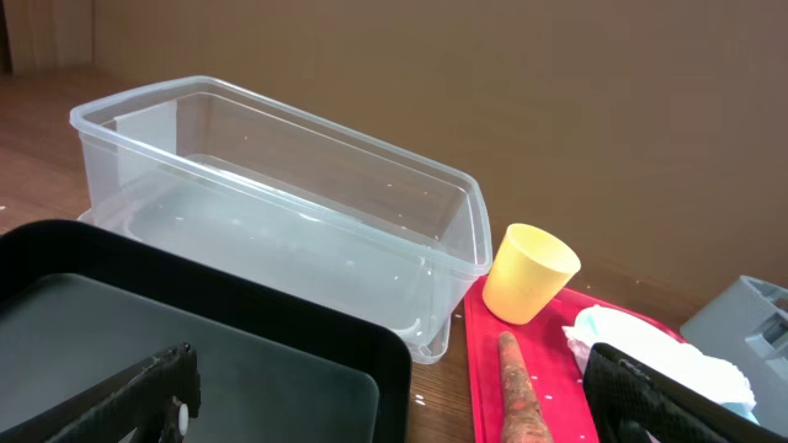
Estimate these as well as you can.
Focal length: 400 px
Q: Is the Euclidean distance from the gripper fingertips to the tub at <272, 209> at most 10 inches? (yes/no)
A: Yes.
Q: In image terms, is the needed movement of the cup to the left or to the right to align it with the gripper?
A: left
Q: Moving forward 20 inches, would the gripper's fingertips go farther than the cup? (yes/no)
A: Yes.
